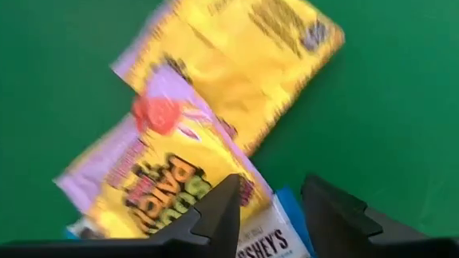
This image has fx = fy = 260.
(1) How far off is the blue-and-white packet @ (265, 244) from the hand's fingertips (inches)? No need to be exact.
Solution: The blue-and-white packet @ (265, 244) is 1 in away.
